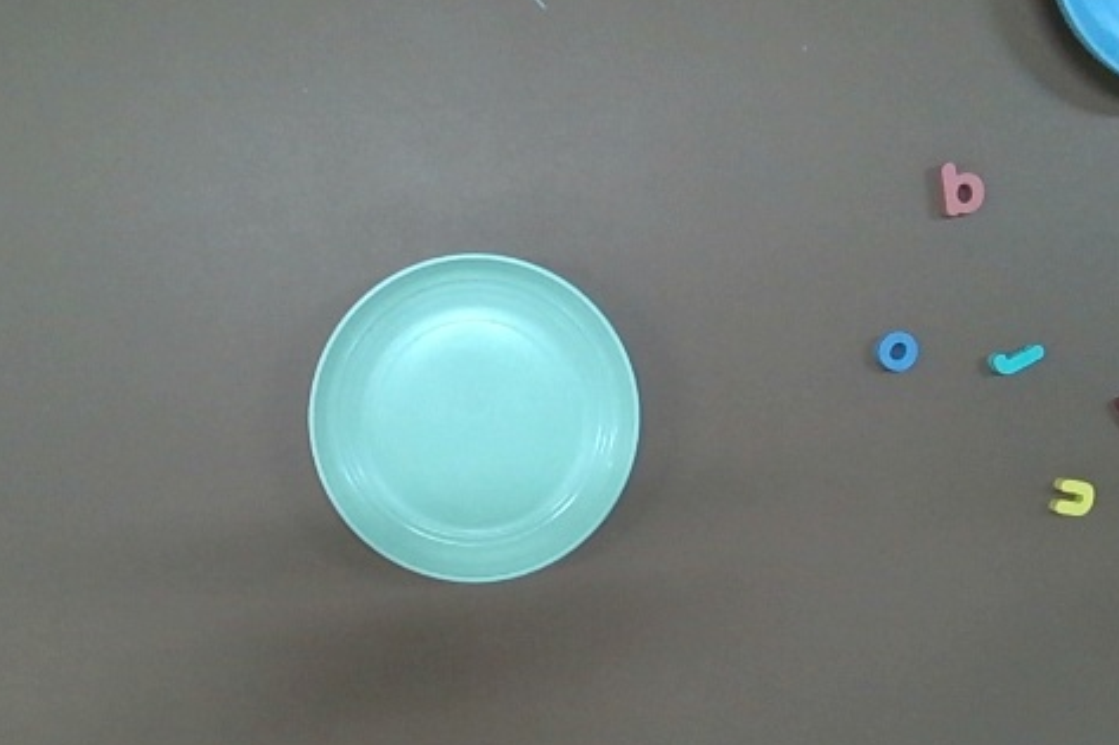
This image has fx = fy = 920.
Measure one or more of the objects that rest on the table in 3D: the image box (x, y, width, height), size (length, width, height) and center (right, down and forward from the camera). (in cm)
- mint green plate: [308, 255, 331, 327], [19.2, 19.2, 2.1], [-5.2, 2.9, 56.0] cm

